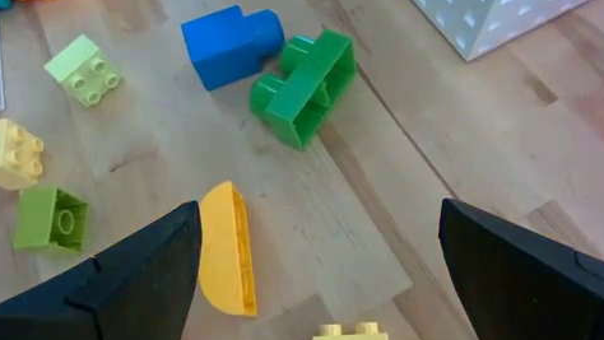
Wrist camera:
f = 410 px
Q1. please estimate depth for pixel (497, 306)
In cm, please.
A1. 8.5 centimeters.

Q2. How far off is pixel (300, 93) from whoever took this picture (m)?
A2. 0.223 meters.

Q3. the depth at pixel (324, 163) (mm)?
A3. 242 millimeters.

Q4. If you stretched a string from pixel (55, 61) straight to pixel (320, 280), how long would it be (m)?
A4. 0.206 meters.

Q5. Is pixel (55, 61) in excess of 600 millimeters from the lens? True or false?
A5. False.

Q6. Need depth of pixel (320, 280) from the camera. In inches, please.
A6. 8.6 inches.

